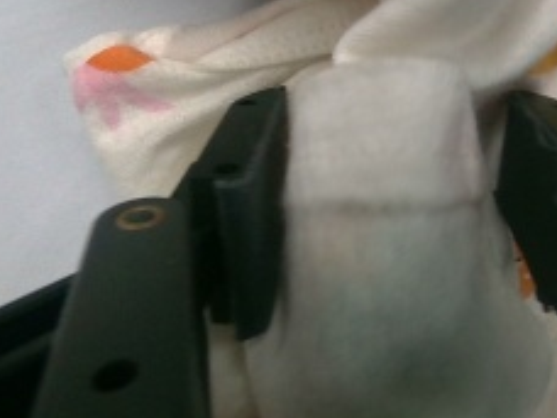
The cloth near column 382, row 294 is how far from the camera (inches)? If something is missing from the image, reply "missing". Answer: 2.7
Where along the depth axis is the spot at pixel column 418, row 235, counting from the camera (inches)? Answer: 2.7
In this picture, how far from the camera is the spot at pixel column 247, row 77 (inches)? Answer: 3.9
